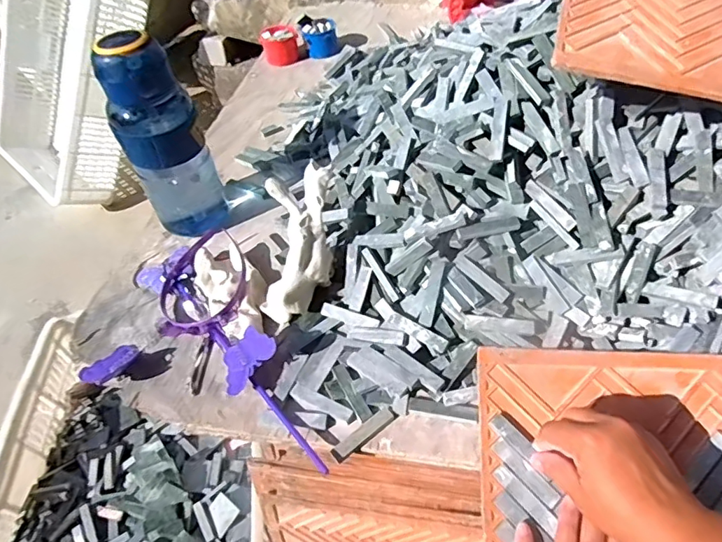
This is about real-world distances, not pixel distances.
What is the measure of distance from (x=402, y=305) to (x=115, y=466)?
0.61m

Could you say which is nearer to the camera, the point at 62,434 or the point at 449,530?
the point at 449,530

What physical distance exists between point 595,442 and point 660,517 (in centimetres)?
5.5

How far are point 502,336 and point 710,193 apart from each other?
23.7cm

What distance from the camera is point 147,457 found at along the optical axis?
2.752 feet

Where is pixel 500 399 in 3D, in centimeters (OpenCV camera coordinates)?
(12.1, 11.1, 43.6)

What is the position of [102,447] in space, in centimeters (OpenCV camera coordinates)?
(-41.9, 28.7, 86.2)

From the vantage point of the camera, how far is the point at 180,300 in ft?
1.85

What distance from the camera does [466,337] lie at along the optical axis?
0.47 metres

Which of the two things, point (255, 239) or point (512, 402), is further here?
point (255, 239)

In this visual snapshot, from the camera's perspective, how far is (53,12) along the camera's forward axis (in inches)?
49.44

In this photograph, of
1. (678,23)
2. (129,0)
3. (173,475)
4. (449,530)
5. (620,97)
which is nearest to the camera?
(678,23)

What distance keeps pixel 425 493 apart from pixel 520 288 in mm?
271

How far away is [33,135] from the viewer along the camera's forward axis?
1.35 m

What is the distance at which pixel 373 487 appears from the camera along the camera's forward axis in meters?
0.60

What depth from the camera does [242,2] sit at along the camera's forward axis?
1162 mm

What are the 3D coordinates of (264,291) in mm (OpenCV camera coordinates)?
(-103, 22, 559)

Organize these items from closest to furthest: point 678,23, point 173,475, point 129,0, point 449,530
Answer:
point 678,23 → point 449,530 → point 173,475 → point 129,0

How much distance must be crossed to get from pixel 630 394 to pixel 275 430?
0.31 metres

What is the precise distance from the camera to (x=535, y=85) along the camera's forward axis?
47.6cm

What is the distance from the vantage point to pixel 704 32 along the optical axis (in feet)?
1.38

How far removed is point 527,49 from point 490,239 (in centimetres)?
18.2
